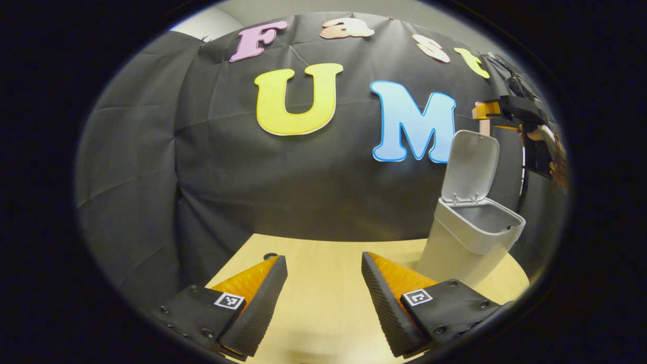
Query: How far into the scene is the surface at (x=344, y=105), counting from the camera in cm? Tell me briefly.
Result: It's 54.6cm away.
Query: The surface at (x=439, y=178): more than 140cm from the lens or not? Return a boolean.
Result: False
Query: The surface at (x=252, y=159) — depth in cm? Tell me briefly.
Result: Looks like 60.0cm.
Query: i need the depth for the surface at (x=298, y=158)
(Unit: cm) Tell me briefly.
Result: I'd estimate 59.1cm.
